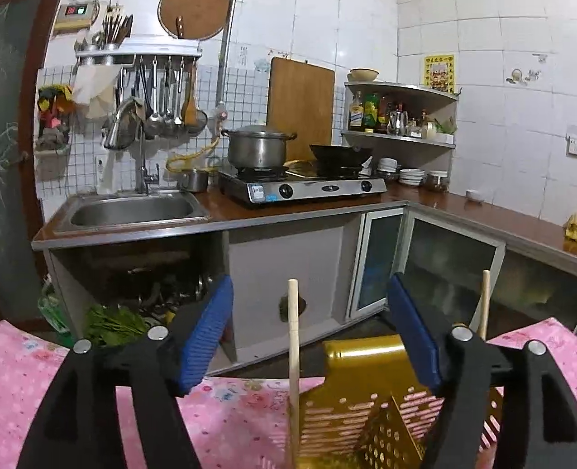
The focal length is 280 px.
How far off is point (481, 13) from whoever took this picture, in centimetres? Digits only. 102.5
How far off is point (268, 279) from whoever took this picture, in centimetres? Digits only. 108.4
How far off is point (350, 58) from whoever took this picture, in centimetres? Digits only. 150.4
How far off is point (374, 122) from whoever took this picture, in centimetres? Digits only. 153.5
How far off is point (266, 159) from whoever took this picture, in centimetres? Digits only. 106.5
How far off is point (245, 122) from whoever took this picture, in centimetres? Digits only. 132.9
